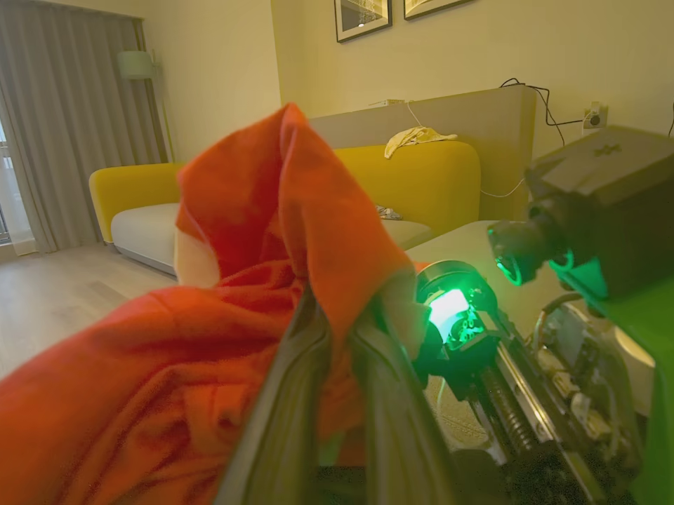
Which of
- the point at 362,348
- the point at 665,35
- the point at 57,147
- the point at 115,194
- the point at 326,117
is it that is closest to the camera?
the point at 362,348

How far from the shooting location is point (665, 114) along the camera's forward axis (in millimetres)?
1285

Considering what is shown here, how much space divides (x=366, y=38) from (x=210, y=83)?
59.58 inches

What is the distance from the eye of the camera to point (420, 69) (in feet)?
6.338

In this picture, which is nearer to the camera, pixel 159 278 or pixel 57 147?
pixel 159 278

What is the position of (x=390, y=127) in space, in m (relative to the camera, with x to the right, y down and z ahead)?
(0.287, -0.676, 1.830)

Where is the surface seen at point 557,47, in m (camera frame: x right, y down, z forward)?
(0.999, -0.933, 1.468)

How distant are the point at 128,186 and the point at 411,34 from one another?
230.7cm

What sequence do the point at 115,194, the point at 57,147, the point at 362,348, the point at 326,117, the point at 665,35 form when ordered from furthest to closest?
the point at 57,147 > the point at 115,194 > the point at 326,117 > the point at 665,35 > the point at 362,348

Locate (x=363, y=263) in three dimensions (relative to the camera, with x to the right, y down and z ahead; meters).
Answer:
(0.007, 0.003, 0.094)

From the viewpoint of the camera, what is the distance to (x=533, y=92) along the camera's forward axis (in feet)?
4.790

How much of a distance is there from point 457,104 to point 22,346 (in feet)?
7.055

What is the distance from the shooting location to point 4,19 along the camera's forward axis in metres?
2.599

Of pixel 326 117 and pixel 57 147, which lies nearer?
pixel 326 117

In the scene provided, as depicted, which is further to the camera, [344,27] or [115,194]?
[115,194]

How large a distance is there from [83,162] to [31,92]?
2.179 feet

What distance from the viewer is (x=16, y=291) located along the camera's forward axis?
6.865 ft

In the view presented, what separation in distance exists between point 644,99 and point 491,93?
0.612 meters

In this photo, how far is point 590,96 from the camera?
56.43 inches

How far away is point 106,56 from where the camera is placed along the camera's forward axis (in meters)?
3.190

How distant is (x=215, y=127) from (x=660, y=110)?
3.016 metres

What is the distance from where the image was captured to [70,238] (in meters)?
3.202

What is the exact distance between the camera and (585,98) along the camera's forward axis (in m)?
1.444
